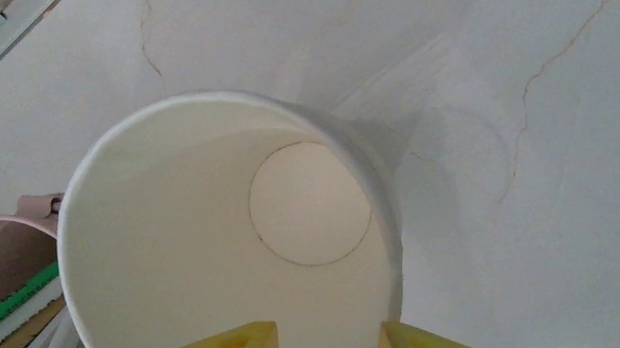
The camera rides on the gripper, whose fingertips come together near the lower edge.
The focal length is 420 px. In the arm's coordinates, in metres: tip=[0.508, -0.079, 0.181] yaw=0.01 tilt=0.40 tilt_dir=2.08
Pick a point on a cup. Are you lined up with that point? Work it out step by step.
Cup: pixel (200, 258)
Where the gripper would land: (382, 217)
Gap right in the image ≈ -0.061 m
Gap up in the image ≈ 0.002 m
Image right, in the arm's axes = (cos(yaw), sin(yaw)) = (cos(0.01), sin(0.01)) = (1.000, 0.010)
Image up, in the arm's axes = (-sin(yaw), cos(yaw)) = (-0.010, 1.000)
Move = gap right * image right + gap up * image up = -0.061 * (1.000, 0.010) + 0.002 * (-0.010, 1.000) = (-0.061, 0.001) m
Target = tip + move = (0.508, -0.079) + (-0.061, 0.001) = (0.447, -0.078) m
Length of the move = sqrt((-0.061)^2 + 0.001^2) = 0.061 m
Lined up (within 0.02 m)? 0.061 >= 0.02, so no
